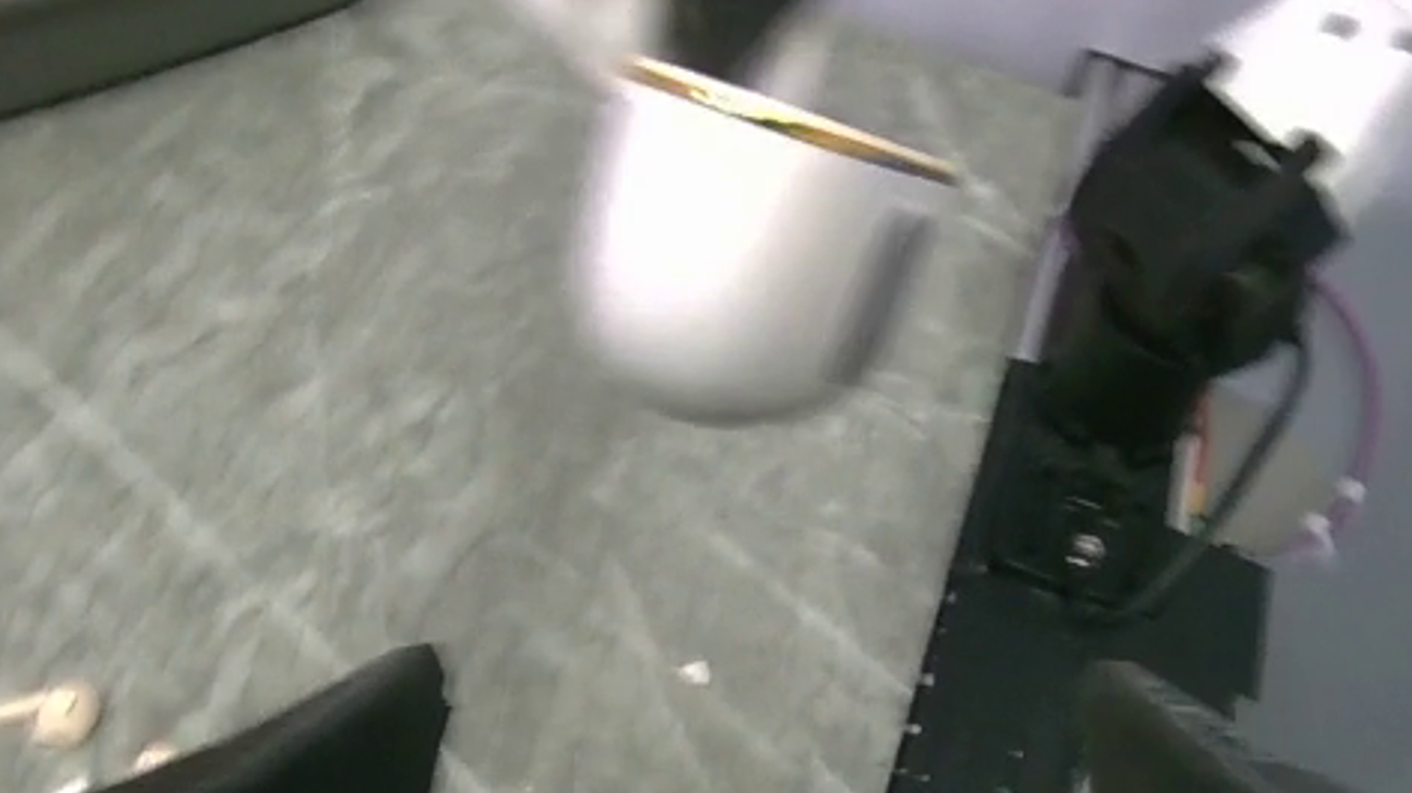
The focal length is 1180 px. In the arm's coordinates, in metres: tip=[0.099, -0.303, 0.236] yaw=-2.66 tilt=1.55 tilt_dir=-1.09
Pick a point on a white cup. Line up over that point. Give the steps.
White cup: at (740, 237)
Going straight down, the gripper lands at: (763, 682)
Error right in the picture ≈ -0.013 m
Error up in the picture ≈ 0.001 m
Picture right, in the arm's axes = (cos(yaw), sin(yaw)) = (cos(-2.66), sin(-2.66)) = (-0.886, -0.463)
Picture up, in the arm's axes = (-sin(yaw), cos(yaw)) = (0.463, -0.886)
Move = error right × picture right + error up × picture up = -0.013 × (-0.886, -0.463) + 0.001 × (0.463, -0.886) = (0.012, 0.005) m
New position = tip + move = (0.099, -0.303) + (0.012, 0.005) = (0.111, -0.298) m
Length of the move = √(0.012² + 0.005²) = 0.013 m
Already lined up (within 0.02 m)? 0.013 < 0.02, so yes
